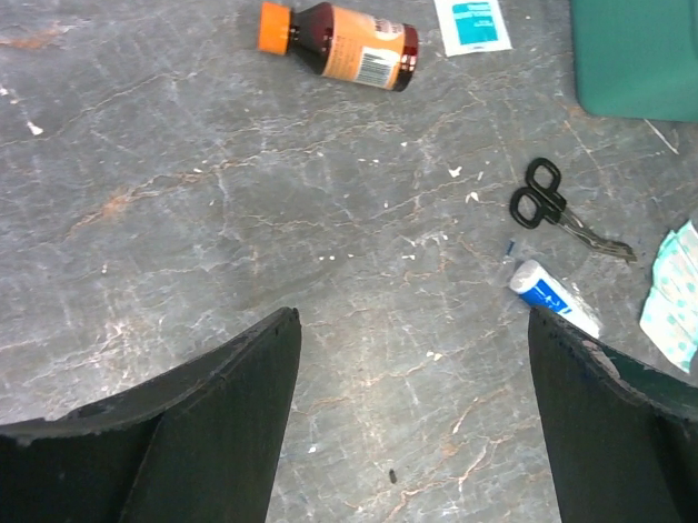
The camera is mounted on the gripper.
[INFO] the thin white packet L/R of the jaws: right
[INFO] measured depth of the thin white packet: 15.0 inches
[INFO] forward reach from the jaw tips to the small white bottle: 5.4 inches
